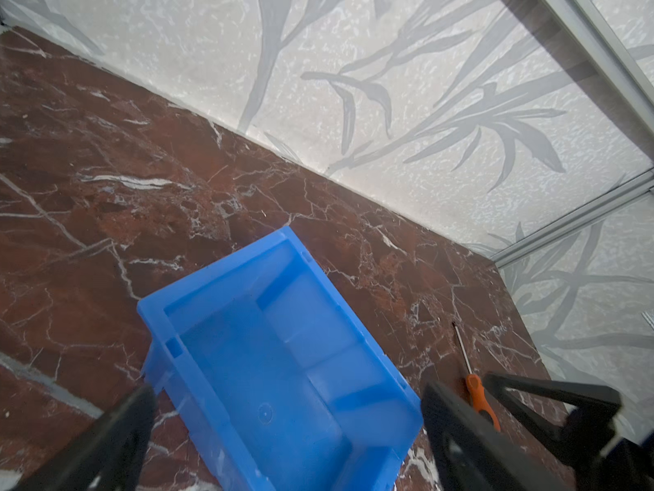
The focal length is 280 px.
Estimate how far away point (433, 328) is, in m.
0.494
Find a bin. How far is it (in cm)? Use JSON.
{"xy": [270, 383], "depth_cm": 29.9}
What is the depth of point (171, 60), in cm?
45.4
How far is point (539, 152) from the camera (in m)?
0.576
